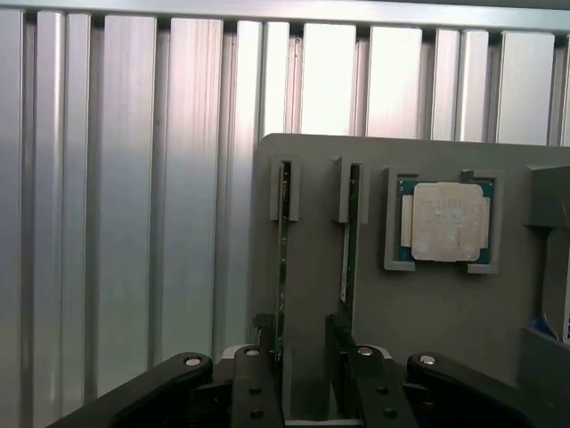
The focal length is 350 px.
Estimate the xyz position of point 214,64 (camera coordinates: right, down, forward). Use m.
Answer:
(-0.042, -0.093, 0.210)

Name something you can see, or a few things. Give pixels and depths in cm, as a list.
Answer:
- square processor (448, 222): 19.2 cm
- ram (281, 231): 18.5 cm
- grey holder (312, 284): 20.5 cm

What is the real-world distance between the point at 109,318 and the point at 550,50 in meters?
0.315

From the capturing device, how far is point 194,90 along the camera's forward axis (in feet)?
0.692

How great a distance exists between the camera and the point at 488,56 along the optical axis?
212 millimetres

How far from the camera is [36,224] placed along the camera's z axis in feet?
0.699

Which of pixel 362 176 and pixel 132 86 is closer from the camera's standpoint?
pixel 362 176

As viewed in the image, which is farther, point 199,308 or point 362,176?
point 199,308

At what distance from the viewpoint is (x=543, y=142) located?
8.28 inches

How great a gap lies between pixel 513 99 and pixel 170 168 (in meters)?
0.212

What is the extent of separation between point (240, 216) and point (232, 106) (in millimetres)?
67

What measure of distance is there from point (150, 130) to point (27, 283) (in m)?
0.122

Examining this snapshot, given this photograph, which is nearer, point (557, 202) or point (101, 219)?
point (557, 202)

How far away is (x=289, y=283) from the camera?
0.205 metres

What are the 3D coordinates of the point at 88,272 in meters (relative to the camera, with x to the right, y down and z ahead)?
(-0.120, 0.033, 0.214)

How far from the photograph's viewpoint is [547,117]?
21.1 centimetres

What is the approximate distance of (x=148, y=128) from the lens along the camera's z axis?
211mm

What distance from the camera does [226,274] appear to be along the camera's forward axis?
0.702 ft
